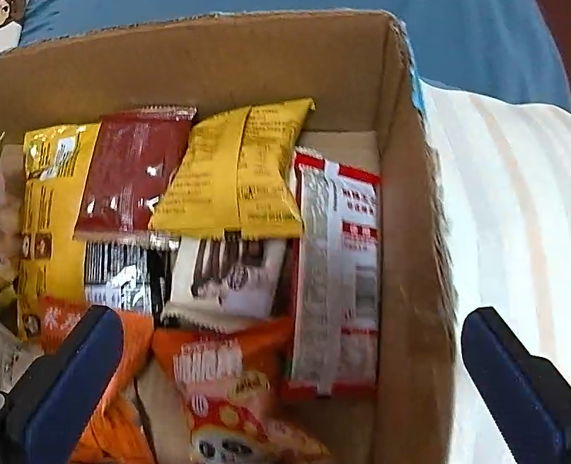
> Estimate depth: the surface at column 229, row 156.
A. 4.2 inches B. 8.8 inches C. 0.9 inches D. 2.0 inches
B. 8.8 inches
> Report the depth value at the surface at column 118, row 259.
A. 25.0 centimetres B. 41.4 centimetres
A. 25.0 centimetres
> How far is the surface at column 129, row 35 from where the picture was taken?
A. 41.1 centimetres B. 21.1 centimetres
B. 21.1 centimetres
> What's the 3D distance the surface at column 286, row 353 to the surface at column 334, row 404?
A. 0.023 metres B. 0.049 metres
B. 0.049 metres
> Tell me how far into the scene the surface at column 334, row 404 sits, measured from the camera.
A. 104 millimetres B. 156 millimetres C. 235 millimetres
C. 235 millimetres
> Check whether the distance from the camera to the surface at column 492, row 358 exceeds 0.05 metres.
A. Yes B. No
A. Yes
